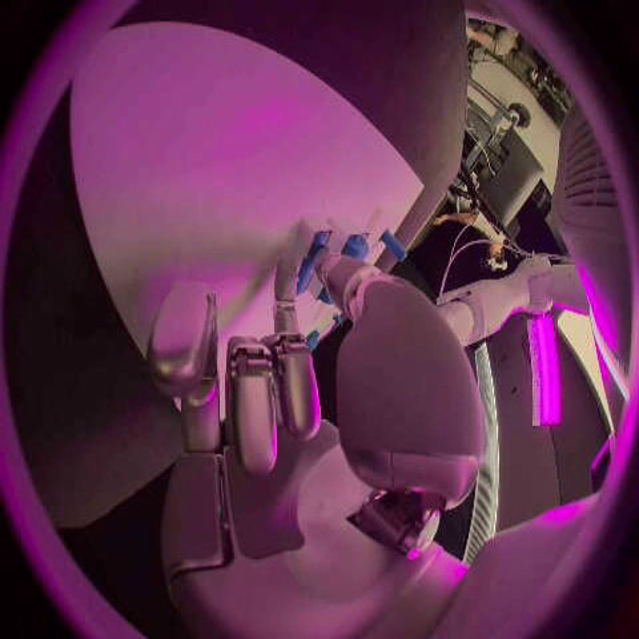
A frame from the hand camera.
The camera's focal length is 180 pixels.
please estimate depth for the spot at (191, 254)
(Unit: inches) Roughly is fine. 3 in
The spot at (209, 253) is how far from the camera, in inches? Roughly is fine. 3 in
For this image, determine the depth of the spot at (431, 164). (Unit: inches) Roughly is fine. 8 in
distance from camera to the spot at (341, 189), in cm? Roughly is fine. 12 cm
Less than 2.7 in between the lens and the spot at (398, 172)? No
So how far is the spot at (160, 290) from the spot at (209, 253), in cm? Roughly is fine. 3 cm
